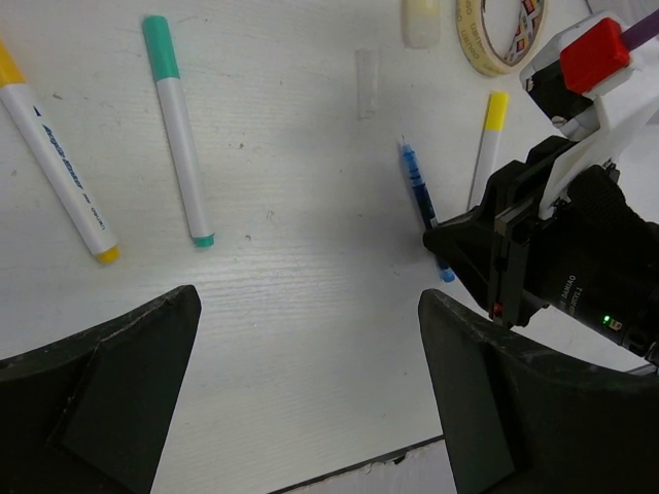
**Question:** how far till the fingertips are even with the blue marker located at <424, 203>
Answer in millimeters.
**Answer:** 138 millimeters.

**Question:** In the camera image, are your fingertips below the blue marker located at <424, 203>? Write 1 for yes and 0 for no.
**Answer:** 1.

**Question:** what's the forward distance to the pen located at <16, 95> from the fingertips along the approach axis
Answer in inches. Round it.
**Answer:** 4 inches.

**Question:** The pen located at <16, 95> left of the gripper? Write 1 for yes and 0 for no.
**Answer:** 1

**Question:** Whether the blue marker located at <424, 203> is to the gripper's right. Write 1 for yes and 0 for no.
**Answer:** 1

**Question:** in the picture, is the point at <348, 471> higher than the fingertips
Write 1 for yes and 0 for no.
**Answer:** 0.

